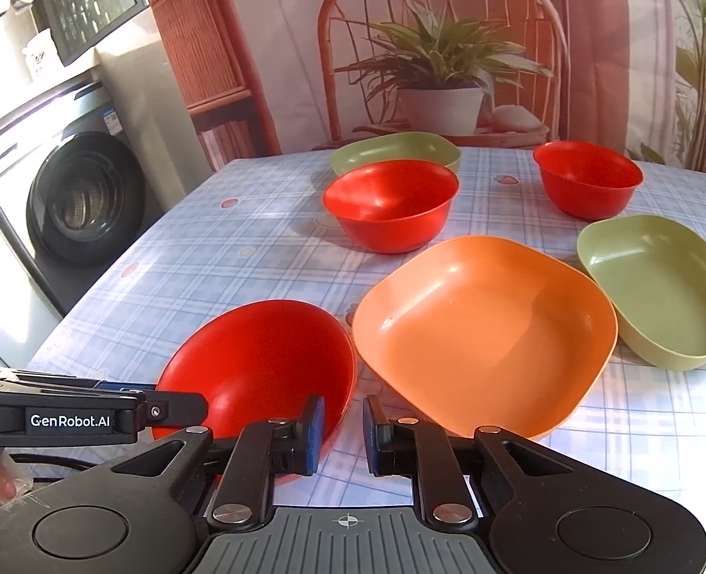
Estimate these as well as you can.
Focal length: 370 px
Operator: Ranking the spot at pixel column 95, row 138 and the spot at pixel column 286, row 47 by distance from the camera, which comes out farther?
Robot: spot at pixel column 95, row 138
Operator: Depth of the spot at pixel column 71, row 168 from the viewer? Measure in mm.
Robot: 997
Operator: What distance is the spot at pixel column 352, row 291 from the camera at? Measure in mm.
Robot: 300
Operator: Is the spot at pixel column 244, row 85 more distant from the camera than 300 mm? Write 1 for yes and 0 for no.
Robot: 1
Operator: Which is the more distant of the spot at pixel column 101, row 224 and the spot at pixel column 568, row 114?
Robot: spot at pixel column 101, row 224
Operator: Taking depth into account, what's the distance between the spot at pixel column 568, row 114 and the spot at pixel column 244, row 85? Measure in mm.
Robot: 590
Operator: Let me check the distance from the spot at pixel column 101, row 224 to the spot at pixel column 71, row 168. Measure in mm.
Robot: 252
Operator: Checking: how far is the spot at pixel column 286, row 47 from the spot at pixel column 95, row 138? Measure in mm.
Robot: 934
